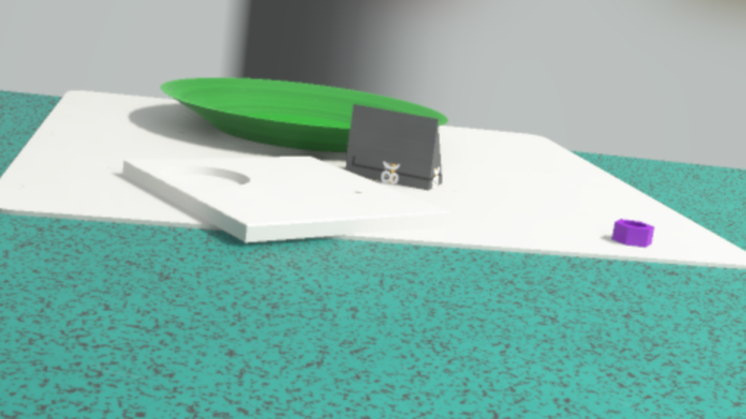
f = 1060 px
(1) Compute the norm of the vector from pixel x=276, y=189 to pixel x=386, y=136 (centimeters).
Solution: 10.9 centimetres
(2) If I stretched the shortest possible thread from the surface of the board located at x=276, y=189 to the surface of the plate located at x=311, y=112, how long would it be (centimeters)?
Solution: 2.7 centimetres
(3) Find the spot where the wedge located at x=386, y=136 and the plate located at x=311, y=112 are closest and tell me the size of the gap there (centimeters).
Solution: 1.5 centimetres
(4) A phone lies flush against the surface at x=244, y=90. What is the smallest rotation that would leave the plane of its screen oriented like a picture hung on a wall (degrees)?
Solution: 62°
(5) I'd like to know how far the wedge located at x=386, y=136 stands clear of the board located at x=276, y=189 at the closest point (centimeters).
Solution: 1.7 centimetres
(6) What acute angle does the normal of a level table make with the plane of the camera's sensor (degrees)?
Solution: 13°
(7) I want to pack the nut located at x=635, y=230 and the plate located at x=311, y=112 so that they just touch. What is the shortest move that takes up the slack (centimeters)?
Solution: 17.2 centimetres
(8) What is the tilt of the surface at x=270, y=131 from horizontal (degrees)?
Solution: 29°
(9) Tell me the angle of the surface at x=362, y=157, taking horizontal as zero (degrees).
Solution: 90°
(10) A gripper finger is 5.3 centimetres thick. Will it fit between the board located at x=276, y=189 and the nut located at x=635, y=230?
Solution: yes
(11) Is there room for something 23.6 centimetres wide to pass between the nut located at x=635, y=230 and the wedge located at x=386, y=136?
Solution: no
